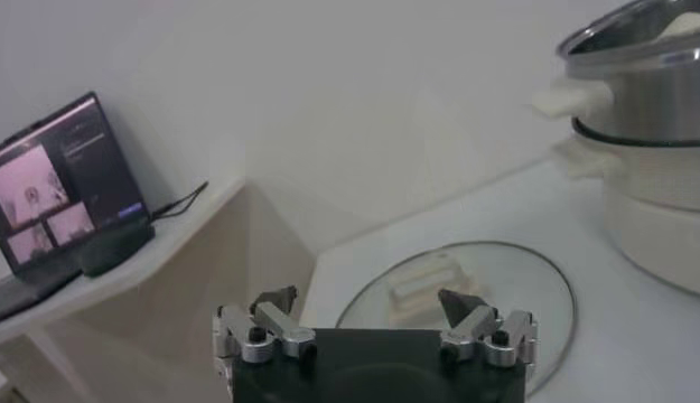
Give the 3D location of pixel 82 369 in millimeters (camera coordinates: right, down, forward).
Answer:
(-658, 414, 901)

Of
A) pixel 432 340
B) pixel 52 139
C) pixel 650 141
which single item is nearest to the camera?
pixel 432 340

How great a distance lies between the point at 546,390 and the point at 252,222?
0.579 meters

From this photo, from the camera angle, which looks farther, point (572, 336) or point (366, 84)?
point (366, 84)

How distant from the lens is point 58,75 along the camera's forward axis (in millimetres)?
666

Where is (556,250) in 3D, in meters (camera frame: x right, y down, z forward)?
(0.248, 0.058, 0.437)

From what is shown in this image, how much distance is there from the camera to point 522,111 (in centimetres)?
61.9

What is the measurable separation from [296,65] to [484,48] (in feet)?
1.018

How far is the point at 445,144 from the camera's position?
653mm

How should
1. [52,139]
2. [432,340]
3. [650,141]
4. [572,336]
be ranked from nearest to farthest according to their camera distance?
[432,340] → [650,141] → [572,336] → [52,139]

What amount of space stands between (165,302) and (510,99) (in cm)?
80.7

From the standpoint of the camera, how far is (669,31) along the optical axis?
33.5 cm

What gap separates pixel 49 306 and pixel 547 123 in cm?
75.5

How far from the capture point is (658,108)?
250 mm

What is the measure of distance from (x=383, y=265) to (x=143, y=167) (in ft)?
1.642

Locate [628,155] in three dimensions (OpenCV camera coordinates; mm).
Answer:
(218, -36, 283)

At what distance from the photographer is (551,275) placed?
403 millimetres

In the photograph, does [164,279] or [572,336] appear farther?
[164,279]

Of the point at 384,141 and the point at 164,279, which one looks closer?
the point at 384,141

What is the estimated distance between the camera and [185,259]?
76.9 cm

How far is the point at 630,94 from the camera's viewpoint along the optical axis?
262 mm

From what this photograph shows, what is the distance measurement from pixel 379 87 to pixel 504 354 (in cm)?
54.9

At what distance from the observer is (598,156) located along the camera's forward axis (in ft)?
1.015
